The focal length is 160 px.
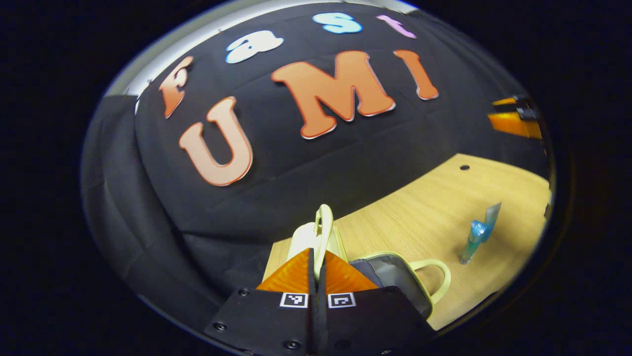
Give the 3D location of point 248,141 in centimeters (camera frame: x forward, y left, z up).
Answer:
(52.5, 24.5, 16.1)

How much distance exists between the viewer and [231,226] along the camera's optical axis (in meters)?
0.659

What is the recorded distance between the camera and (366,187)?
25.96 inches

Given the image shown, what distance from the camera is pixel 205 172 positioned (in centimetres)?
54.6

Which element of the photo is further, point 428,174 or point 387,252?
point 428,174

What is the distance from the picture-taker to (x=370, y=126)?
54.8 cm

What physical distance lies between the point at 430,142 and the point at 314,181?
604mm

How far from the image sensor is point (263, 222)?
67.4cm

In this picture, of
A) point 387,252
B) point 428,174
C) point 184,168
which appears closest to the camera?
point 387,252

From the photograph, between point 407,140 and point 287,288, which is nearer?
point 287,288

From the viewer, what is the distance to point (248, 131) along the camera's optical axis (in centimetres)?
51.0

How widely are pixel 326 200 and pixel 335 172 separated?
14.5 centimetres

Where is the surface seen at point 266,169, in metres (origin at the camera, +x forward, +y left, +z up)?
(0.576, 0.185, 0.048)

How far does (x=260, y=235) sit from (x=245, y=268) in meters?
0.262

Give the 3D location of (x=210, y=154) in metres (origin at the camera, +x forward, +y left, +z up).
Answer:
(0.524, 0.418, 0.118)

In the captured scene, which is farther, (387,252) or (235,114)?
(235,114)

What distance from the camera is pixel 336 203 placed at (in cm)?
67.6

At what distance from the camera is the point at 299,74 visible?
17.38 inches

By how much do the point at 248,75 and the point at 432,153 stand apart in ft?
2.997

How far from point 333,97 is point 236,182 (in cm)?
52.3

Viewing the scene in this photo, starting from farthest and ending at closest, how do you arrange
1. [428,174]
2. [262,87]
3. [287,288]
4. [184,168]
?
1. [428,174]
2. [184,168]
3. [262,87]
4. [287,288]

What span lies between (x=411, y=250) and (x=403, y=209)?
0.739ft

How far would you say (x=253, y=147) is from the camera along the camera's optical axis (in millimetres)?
536
